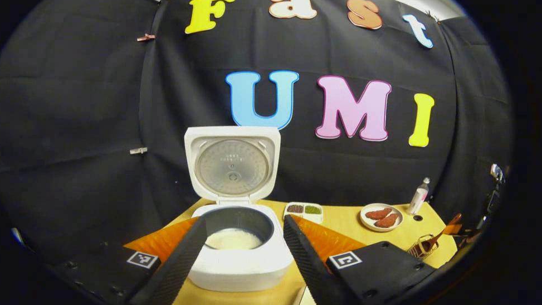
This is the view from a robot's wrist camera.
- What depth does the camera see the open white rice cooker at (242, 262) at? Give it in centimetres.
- 25.8cm.
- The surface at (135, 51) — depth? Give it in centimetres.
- The surface at (135, 51) sits about 58.1cm away.
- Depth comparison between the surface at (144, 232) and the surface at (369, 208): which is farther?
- That would be the surface at (144, 232).
